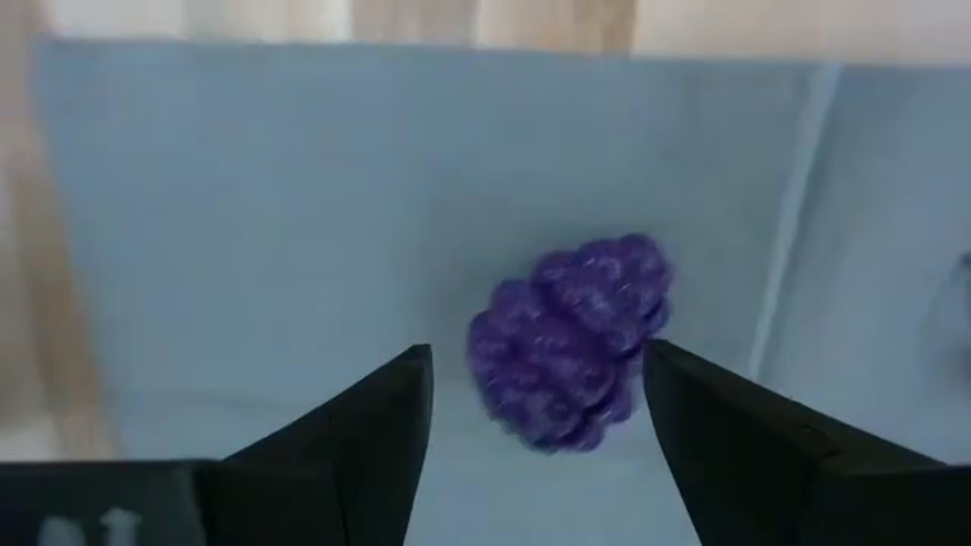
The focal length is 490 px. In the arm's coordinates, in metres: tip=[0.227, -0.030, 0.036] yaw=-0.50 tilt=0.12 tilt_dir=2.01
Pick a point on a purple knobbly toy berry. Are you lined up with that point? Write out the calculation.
Purple knobbly toy berry: pixel (575, 342)
Where the gripper would land: (537, 319)
Error right in the image: about 0.011 m
Error up in the image: about -0.005 m
Image right, in the arm's axes = (cos(yaw), sin(yaw)) = (cos(-0.50), sin(-0.50)) = (0.878, -0.479)
Image up, in the arm's axes = (-sin(yaw), cos(yaw)) = (0.479, 0.878)
Move = error right * image right + error up * image up = 0.011 * (0.878, -0.479) + (-0.005) * (0.479, 0.878) = (0.007, -0.010) m
New position = tip + move = (0.227, -0.030) + (0.007, -0.010) = (0.234, -0.040) m
Length of the move = sqrt(0.007^2 + (-0.010)^2) = 0.012 m
Lined up (within 0.02 m)? 0.012 < 0.02, so yes
